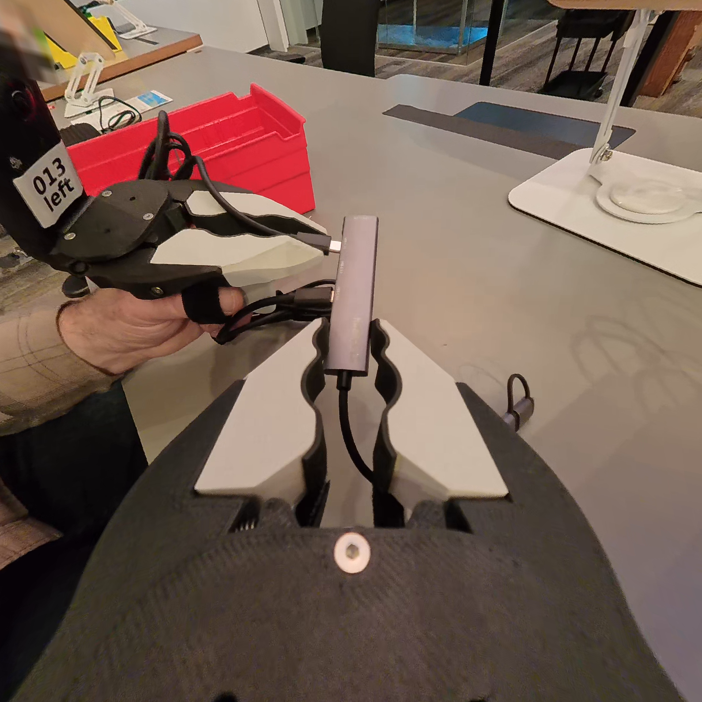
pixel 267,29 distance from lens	393.7cm
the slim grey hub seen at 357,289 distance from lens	15.6cm
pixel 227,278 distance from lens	16.3cm
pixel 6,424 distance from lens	24.0cm
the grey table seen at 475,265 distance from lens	30.3cm
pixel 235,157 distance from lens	31.3cm
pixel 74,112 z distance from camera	99.0cm
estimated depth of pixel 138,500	6.0cm
